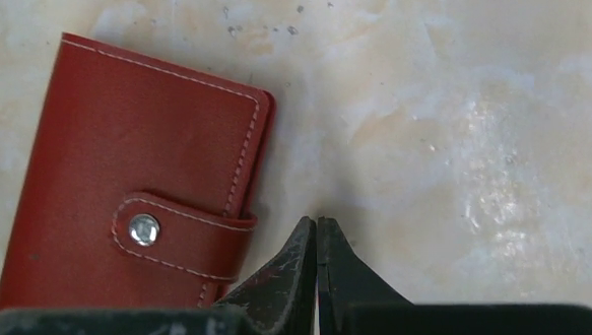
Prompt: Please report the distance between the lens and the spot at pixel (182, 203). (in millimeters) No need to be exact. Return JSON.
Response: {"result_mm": 142}

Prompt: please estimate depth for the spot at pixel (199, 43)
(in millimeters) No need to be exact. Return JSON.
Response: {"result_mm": 157}

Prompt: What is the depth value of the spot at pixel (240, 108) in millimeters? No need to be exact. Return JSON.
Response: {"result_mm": 137}

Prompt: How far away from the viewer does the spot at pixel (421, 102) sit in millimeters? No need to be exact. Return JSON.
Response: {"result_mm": 145}

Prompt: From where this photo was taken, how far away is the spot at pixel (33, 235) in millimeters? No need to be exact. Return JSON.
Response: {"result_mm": 150}

